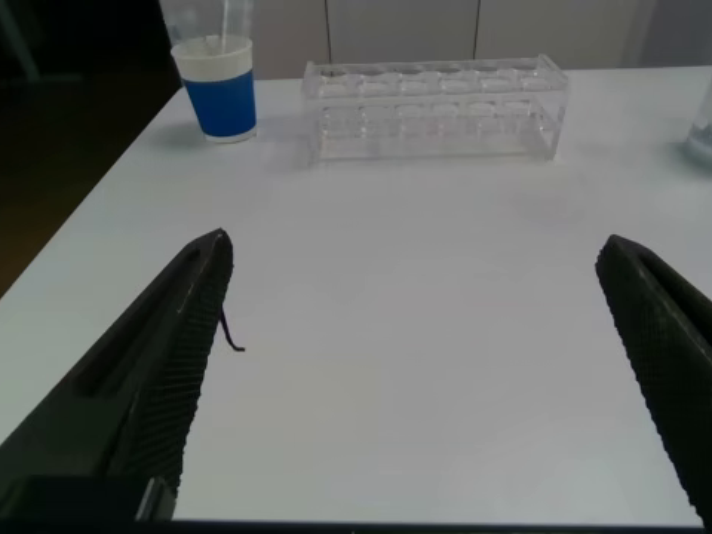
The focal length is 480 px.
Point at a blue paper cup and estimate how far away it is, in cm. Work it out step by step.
Pixel: (211, 58)
Edge pixels: (210, 36), (217, 141)
Size in pixels = sqrt((217 - 210)^2 + (141 - 36)^2) = 105 px
Real size: about 10.0 cm
Distance = focal length * real size / size in pixels = 480 * 10.0 / 105 = 45.7 cm
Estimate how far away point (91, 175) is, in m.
2.007
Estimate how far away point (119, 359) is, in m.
0.080
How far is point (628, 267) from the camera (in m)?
0.107
